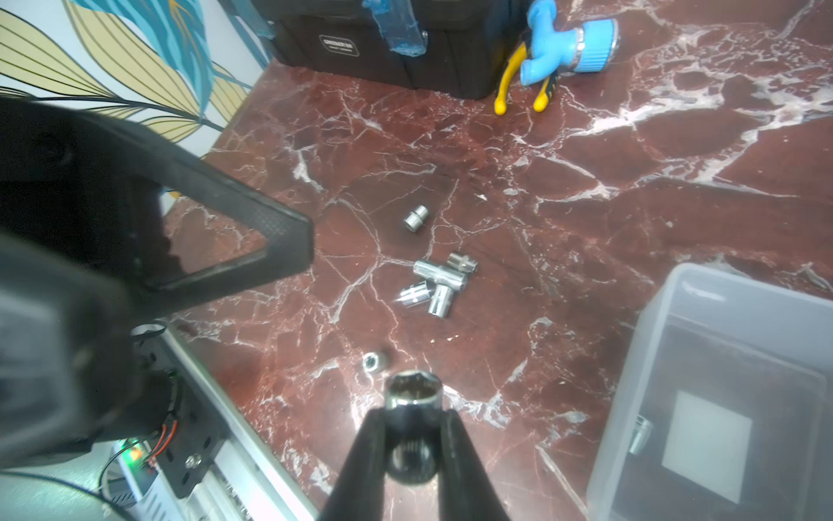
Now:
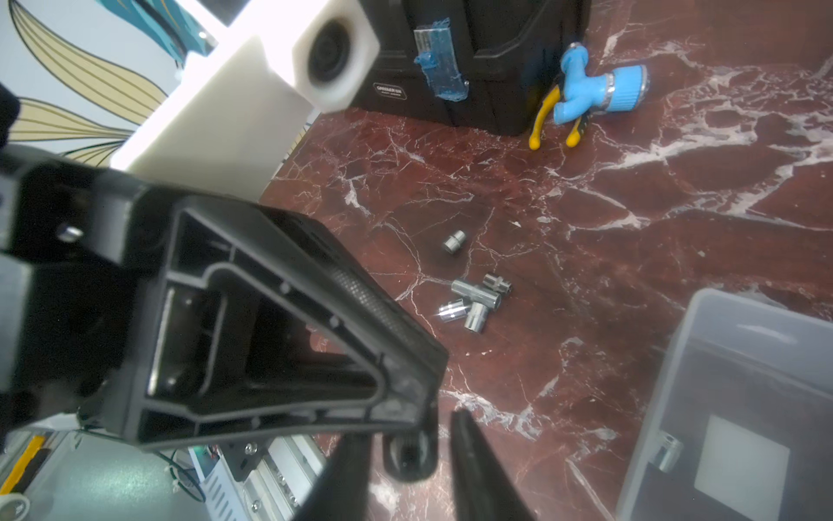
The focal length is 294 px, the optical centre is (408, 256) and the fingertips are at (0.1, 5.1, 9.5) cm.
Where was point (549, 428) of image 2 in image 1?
[518, 415]
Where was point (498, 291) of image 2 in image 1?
[464, 271]
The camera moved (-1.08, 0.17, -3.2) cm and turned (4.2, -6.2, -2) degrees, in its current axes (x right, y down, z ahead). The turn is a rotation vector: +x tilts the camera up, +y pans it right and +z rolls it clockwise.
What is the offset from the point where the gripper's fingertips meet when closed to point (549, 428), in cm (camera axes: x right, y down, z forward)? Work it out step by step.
Match in image 1: (518, 415)
Lens distortion: small
Corrected for the turn = (518, 415) rotated by (-4.2, 6.2, 2) degrees = (555, 458)
Disparity in y = 458 − 428 = 30 px
Pixels from centre = 458 − 256 = 202 px
Depth = (focal length × move down − pixels from centre × move ahead) / disparity = (294 × 0.17 − 202 × (-3.2)) / 30 = (49.98 − (-646.4)) / 30 = 696.38 / 30 = 23.2 cm
Right of the camera ≈ 11.2 cm
Down from the camera ≈ 12.7 cm
From the fingertips = (right, down, depth) − fingertips = (11.2, 12.7, 23.2) − (0.1, 5.1, 9.5) = (11.1, 7.6, 13.7) cm
Would the fingertips close on that exact spot? no
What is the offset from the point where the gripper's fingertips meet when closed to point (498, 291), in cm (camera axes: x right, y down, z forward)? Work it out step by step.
Match in image 1: (464, 271)
Lens distortion: small
Corrected for the turn = (464, 271) rotated by (-4.2, 6.2, 2) degrees = (497, 296)
Disparity in y = 296 − 291 = 5 px, too small to triangulate
Depth ≈ 28.2 cm
Right of the camera ≈ 8.7 cm
Down from the camera ≈ 3.1 cm
From the fingertips = (right, down, depth) − fingertips = (8.7, 3.1, 28.2) − (0.1, 5.1, 9.5) = (8.6, -2.0, 18.7) cm
Would the fingertips close on that exact spot? no
